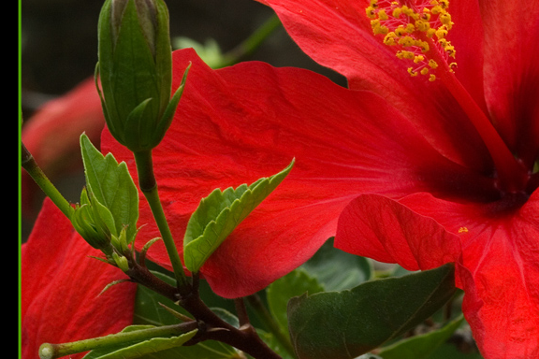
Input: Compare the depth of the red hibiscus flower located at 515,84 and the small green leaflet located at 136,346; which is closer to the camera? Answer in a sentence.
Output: The small green leaflet is closer.
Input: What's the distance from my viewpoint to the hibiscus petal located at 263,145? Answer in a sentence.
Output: I'd estimate 21.0 cm.
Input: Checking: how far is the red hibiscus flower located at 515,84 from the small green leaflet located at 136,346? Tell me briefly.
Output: Close to 8.4 cm.
